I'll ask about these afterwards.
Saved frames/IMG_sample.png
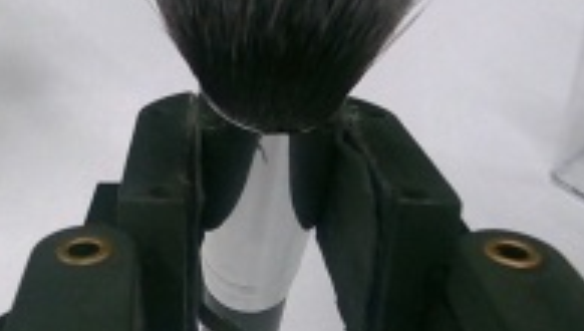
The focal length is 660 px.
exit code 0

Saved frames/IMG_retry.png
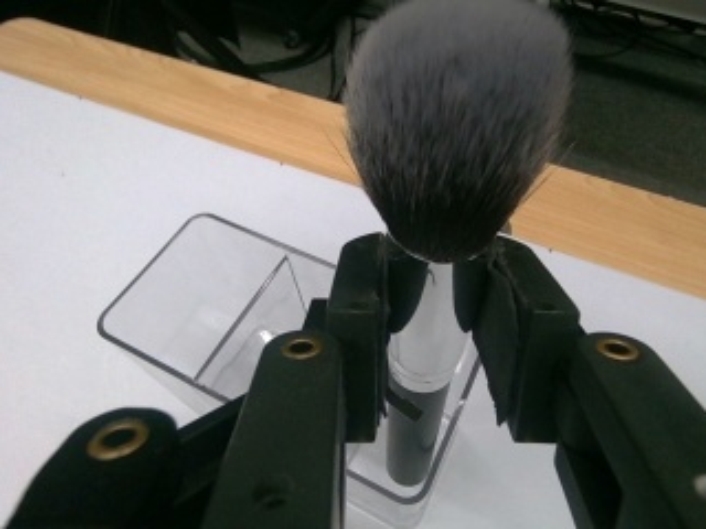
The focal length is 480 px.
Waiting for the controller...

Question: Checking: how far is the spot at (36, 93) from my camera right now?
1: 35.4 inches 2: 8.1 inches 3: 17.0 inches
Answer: 3

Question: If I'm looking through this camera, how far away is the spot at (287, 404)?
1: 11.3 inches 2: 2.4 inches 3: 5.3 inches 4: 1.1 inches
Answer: 2

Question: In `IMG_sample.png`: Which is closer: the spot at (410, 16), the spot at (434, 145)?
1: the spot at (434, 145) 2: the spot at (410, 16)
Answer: 1

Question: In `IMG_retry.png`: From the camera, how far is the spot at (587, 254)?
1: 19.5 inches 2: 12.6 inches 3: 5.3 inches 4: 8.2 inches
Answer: 2

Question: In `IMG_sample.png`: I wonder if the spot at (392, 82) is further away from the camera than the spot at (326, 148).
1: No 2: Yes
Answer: 2

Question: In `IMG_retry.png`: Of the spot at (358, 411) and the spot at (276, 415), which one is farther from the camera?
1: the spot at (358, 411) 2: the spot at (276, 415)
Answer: 1

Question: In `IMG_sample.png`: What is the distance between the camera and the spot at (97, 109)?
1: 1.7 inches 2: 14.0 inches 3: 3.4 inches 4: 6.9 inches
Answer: 2

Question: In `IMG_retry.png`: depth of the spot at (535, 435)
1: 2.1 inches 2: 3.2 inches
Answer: 2

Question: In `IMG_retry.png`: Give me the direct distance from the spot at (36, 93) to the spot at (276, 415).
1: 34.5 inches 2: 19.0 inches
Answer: 2

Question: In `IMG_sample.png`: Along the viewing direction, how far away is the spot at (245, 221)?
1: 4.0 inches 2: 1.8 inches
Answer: 1

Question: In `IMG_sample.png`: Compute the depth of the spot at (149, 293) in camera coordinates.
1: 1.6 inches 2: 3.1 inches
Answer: 2

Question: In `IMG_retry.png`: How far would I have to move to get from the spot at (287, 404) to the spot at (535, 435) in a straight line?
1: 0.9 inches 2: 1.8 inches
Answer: 2

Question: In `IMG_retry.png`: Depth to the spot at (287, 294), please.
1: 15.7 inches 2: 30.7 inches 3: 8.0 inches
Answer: 3

